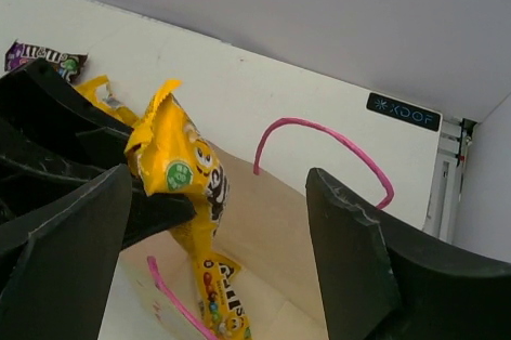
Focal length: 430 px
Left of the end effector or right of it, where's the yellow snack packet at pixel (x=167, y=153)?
left

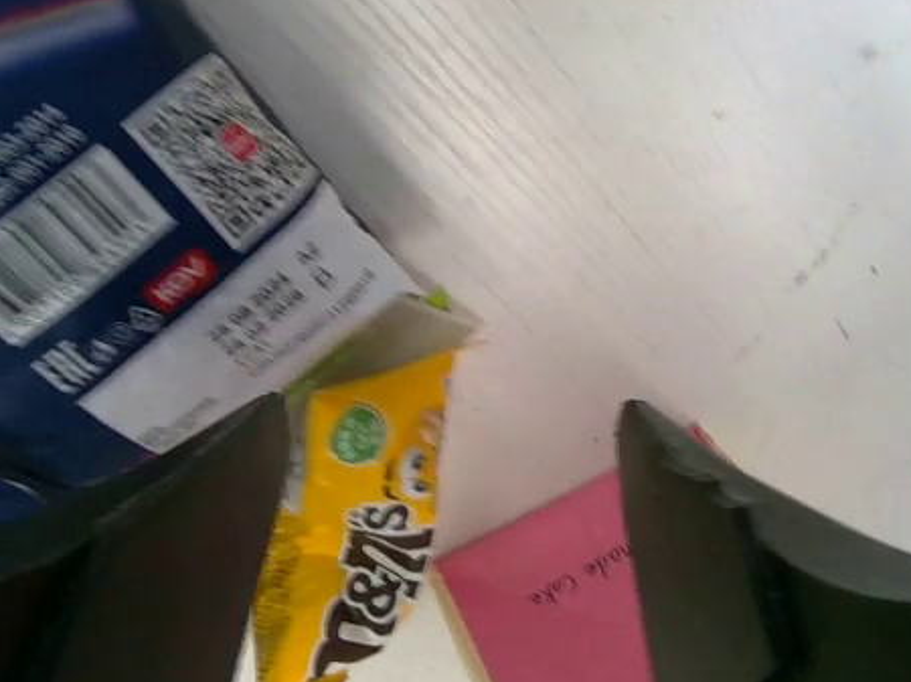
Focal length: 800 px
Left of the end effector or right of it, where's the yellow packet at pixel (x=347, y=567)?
left

